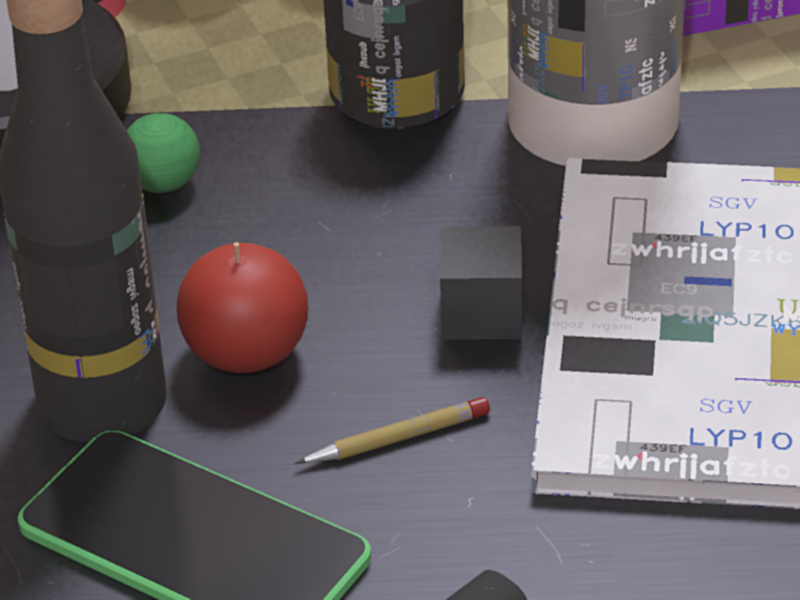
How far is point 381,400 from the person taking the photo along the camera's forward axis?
1214mm

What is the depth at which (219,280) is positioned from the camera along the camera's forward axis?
1.198 metres

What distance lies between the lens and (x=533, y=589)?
1121 millimetres

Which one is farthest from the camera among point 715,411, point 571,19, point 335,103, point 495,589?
point 335,103

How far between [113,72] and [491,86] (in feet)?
0.650

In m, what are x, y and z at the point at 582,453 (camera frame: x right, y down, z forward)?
(0.080, 0.067, 1.162)

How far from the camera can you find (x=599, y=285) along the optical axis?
1248 millimetres

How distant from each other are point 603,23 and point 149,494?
324 millimetres

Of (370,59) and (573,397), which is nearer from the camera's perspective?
(573,397)

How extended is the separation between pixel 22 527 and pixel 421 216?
27.7 cm

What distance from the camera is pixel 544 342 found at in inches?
48.81

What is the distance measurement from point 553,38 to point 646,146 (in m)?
0.084

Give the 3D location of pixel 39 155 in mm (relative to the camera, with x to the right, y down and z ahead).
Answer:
(-150, -60, 1102)

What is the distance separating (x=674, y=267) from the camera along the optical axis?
4.120 feet

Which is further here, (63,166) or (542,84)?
(542,84)

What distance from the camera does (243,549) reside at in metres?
1.133

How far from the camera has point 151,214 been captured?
52.06 inches
